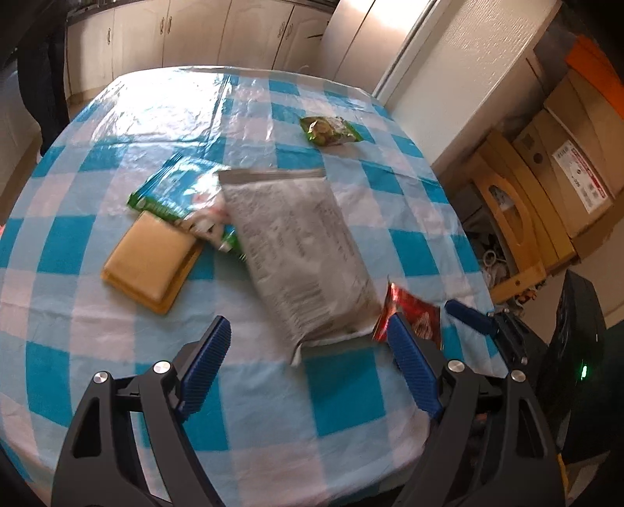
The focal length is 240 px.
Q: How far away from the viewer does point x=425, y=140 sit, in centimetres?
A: Its depth is about 37.6 cm.
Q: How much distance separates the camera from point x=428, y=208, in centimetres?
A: Estimated at 29.1 cm.
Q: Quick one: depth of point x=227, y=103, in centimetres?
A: I'd estimate 27.1 cm.
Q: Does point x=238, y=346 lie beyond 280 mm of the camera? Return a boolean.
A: false
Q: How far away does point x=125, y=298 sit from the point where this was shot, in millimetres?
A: About 123 mm from the camera.
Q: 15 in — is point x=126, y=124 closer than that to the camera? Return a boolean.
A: true
